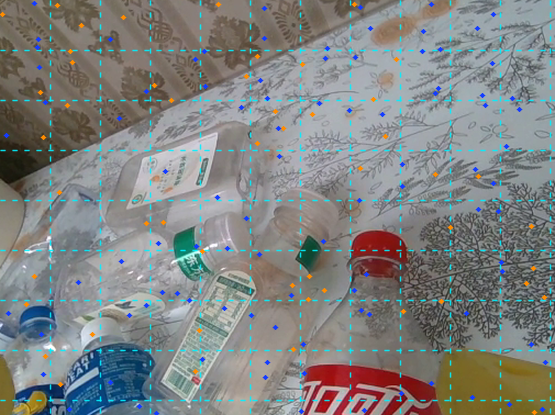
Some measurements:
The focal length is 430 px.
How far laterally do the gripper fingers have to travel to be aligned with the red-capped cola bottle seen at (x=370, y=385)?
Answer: 2.5 in to the right.
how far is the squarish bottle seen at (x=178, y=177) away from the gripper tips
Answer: Approximately 10.9 in.
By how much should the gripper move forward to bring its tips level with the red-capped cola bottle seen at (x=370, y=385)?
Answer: Approximately 2.4 in.
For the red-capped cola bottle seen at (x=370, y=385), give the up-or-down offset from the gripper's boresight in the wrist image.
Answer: 2.8 in down.
